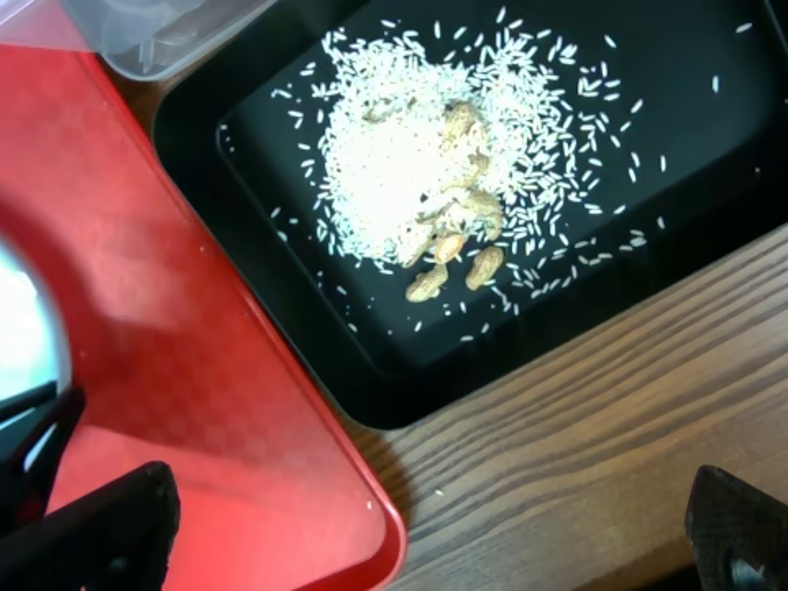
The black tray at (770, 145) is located 24.3 cm from the end effector's fingertips.
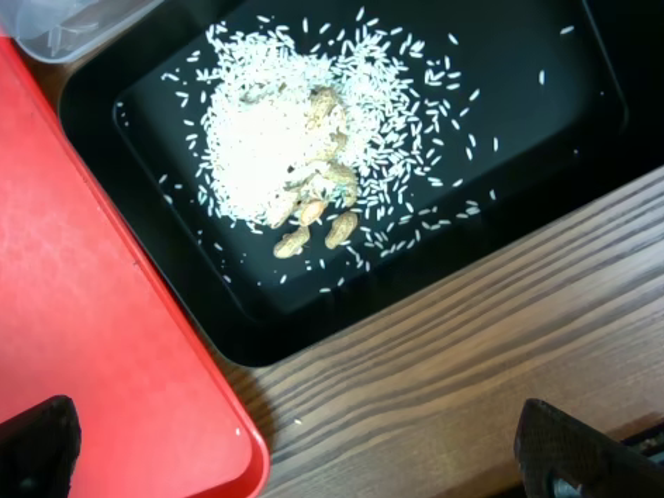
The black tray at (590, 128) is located 24.4 cm from the end effector's fingertips.
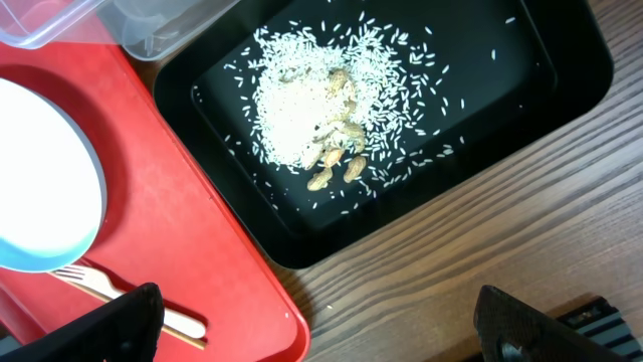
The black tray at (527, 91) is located 24.4 cm from the end effector's fingertips.
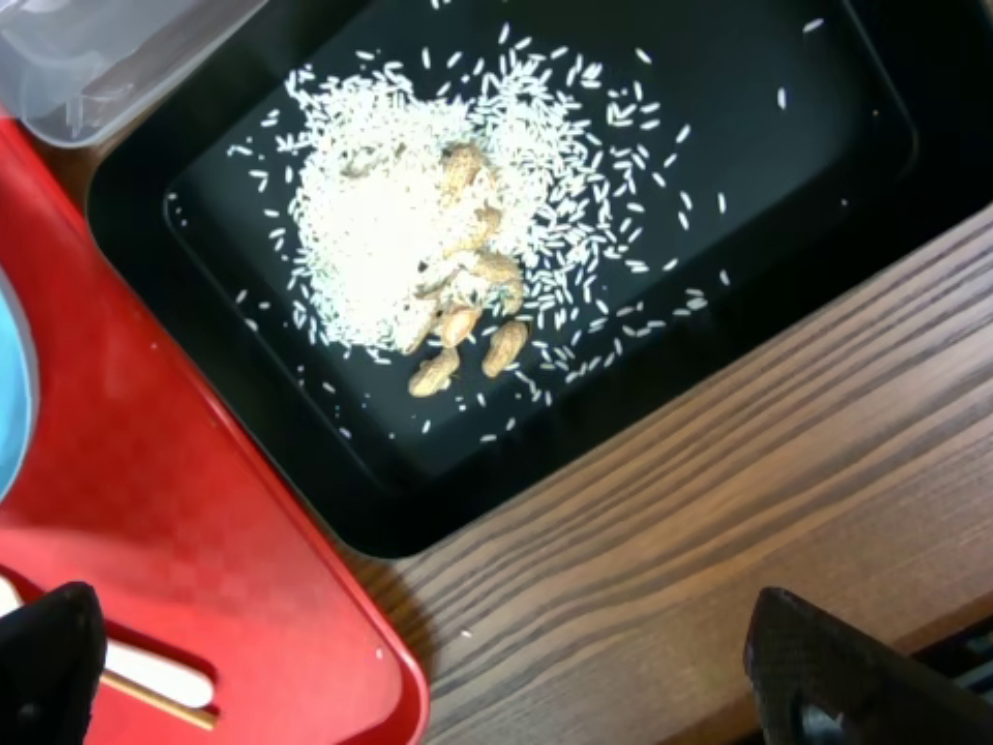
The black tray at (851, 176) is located 24.2 cm from the end effector's fingertips.
